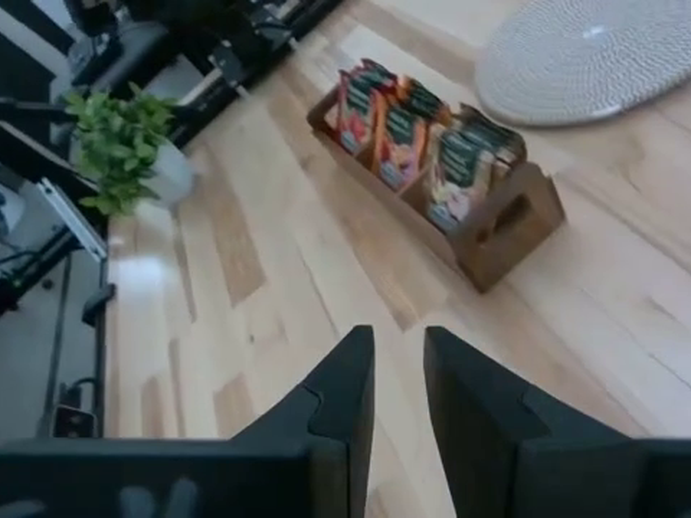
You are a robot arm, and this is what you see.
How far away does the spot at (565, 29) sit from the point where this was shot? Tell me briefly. The spot at (565, 29) sits 39.7 centimeters from the camera.
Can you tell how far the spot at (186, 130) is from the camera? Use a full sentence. Along the camera's viewing axis, the spot at (186, 130) is 74.9 centimeters out.
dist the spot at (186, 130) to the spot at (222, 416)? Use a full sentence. In the real scene, the spot at (186, 130) and the spot at (222, 416) are separated by 51.0 centimeters, point to point.
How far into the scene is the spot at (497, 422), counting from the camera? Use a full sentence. By my estimate, the spot at (497, 422) is 6.4 centimeters from the camera.
